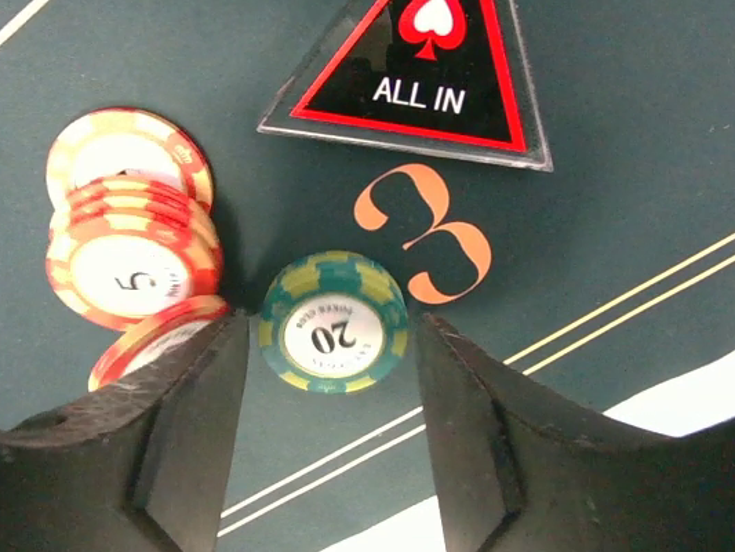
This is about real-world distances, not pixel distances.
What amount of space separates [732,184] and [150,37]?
0.498 feet

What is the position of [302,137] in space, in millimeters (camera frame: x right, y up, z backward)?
(-15, 32, -124)

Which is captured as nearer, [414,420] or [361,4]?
[361,4]

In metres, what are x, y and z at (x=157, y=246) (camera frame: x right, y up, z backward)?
(-0.047, 0.007, -0.120)

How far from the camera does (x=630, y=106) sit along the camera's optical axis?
5.28 inches

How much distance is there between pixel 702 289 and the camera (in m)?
0.16

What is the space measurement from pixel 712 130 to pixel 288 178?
0.11 metres

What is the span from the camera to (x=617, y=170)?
0.14 meters

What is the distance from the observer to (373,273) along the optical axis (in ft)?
0.45

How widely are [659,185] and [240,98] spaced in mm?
111

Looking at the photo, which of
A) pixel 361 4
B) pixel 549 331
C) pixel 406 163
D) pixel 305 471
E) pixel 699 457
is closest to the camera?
pixel 699 457

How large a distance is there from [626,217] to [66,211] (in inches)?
5.62

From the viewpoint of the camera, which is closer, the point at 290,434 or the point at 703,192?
the point at 703,192

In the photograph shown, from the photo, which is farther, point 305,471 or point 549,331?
point 305,471

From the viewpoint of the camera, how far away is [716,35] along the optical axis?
0.418ft

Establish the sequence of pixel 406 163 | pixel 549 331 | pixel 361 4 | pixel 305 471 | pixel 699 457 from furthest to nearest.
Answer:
pixel 305 471 > pixel 549 331 > pixel 406 163 > pixel 361 4 > pixel 699 457

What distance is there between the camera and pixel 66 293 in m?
0.12

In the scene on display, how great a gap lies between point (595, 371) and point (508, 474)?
0.374 ft

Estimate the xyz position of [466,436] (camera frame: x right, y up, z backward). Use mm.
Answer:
(17, -28, -98)

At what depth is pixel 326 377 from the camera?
0.468 ft

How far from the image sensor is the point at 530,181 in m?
0.14

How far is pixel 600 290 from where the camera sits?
16.1 centimetres

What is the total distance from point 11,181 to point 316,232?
0.253ft
